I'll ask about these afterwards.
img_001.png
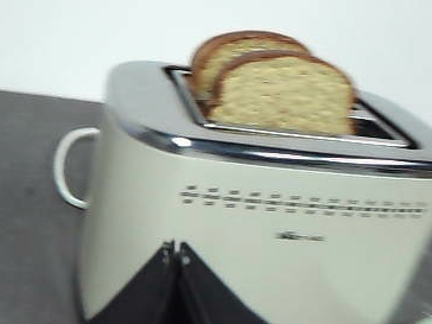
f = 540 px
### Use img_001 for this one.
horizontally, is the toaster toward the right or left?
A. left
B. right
B. right

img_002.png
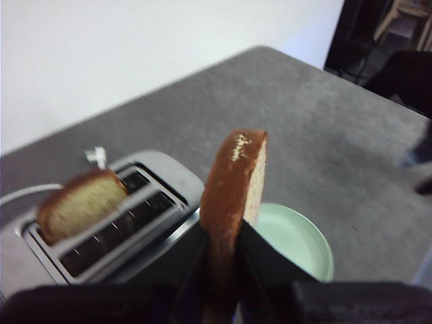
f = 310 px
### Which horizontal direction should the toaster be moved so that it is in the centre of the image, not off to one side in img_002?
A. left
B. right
B. right

